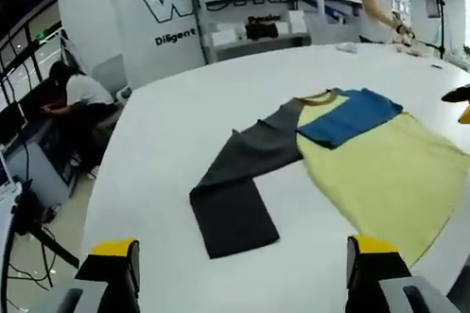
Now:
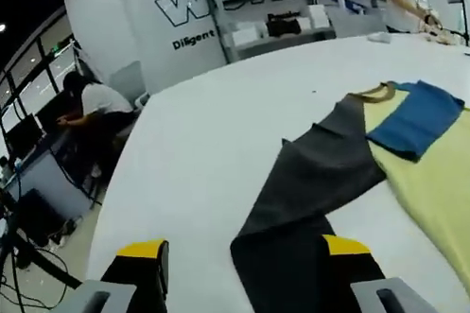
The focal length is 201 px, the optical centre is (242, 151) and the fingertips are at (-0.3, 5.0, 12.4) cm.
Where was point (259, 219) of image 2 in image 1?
[210, 178]
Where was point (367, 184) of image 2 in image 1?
[285, 162]
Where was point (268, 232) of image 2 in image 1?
[215, 186]
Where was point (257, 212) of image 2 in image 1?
[210, 174]
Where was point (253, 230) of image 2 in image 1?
[206, 184]
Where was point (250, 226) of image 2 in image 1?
[204, 182]
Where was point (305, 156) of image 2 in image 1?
[246, 142]
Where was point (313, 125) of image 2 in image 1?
[258, 120]
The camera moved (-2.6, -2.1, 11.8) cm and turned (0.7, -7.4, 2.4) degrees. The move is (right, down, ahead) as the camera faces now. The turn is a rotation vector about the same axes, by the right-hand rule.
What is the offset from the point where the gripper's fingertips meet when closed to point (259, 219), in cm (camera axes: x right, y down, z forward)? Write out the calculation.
In image 1: (210, 178)
Lens distortion: small
Without the rotation = (210, 178) rotated by (-0.7, 7.4, -2.4) degrees = (237, 181)
Disparity in y = 181 - 219 = -38 px
Pixels from centre = 181 - 151 = 30 px
Depth = (focal length * move down - pixels from centre * move ahead) / disparity = (201 * (-2.1) - 30 * 11.8) / (-38) = (-422.1 - 354) / (-38) = -776.1 / (-38) = 20.4 cm
Right of the camera ~ 1.7 cm
Down from the camera ~ 7.2 cm
Offset = (right, down, depth) - fingertips = (1.7, 7.2, 20.4) - (-0.3, 5.0, 12.4) = (2.0, 2.2, 8.0) cm
If I closed now, would that point be between the fingertips? no
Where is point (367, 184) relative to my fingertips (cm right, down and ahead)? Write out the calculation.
In image 1: (285, 162)
Lens distortion: too large to triangulate
Depth ~ 19.1 cm
Right of the camera ~ 13.9 cm
Down from the camera ~ 3.7 cm
Offset = (right, down, depth) - fingertips = (13.9, 3.7, 19.1) - (-0.3, 5.0, 12.4) = (14.2, -1.3, 6.7) cm
If I closed now, would that point be between the fingertips? no
